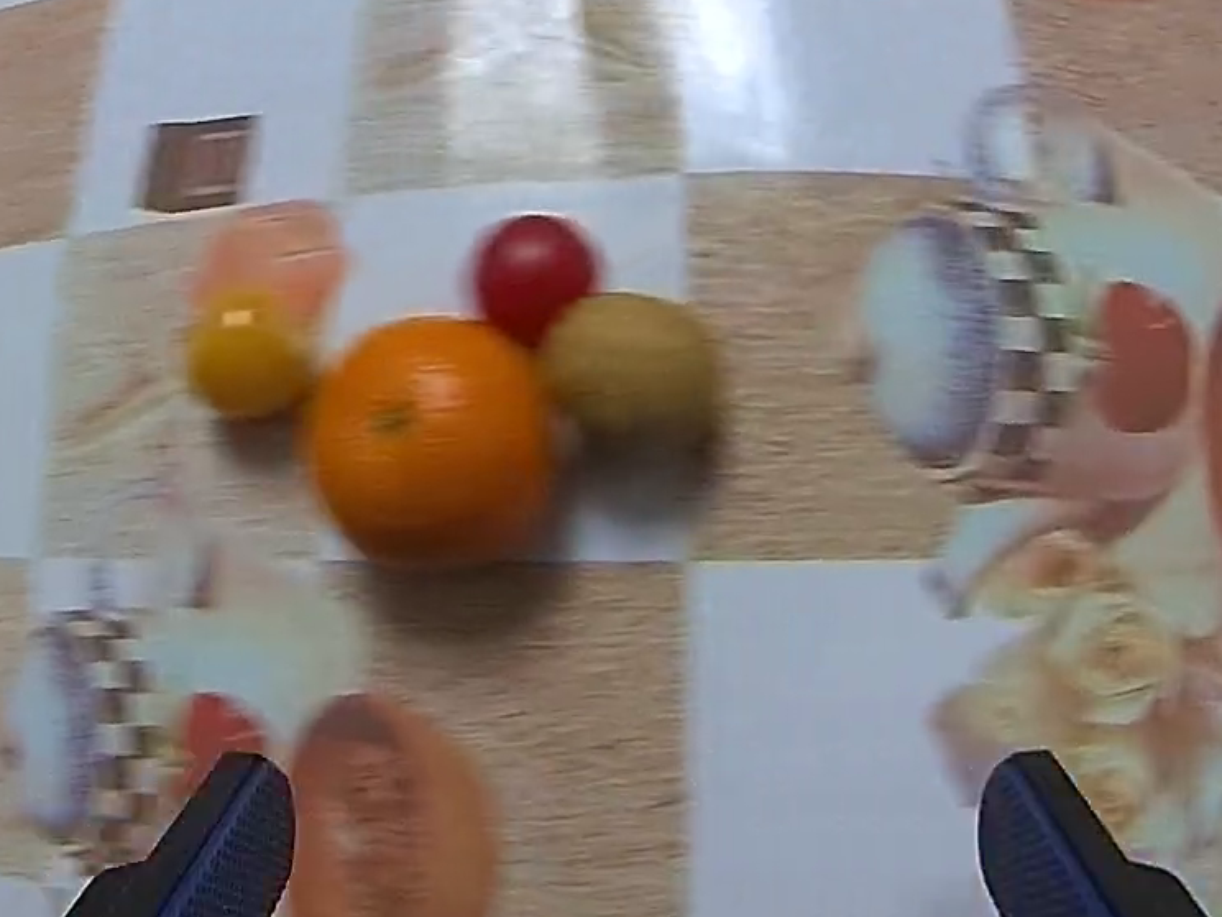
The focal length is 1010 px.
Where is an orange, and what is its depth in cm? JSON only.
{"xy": [429, 437], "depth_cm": 13.7}
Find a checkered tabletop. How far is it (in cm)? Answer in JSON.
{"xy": [822, 69], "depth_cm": 17.0}
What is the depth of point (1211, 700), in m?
0.152
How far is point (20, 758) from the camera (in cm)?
17.1
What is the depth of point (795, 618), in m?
0.161
